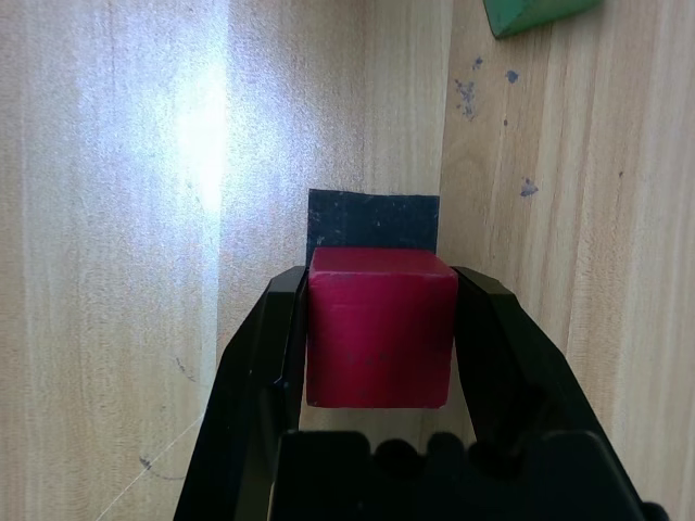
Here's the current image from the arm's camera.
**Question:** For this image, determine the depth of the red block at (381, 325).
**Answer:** about 11.6 cm

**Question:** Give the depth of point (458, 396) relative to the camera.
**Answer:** about 17.0 cm

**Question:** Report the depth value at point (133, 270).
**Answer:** about 15.6 cm

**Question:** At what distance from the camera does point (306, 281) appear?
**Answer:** about 11.8 cm

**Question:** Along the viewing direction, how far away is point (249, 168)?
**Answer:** about 15.6 cm

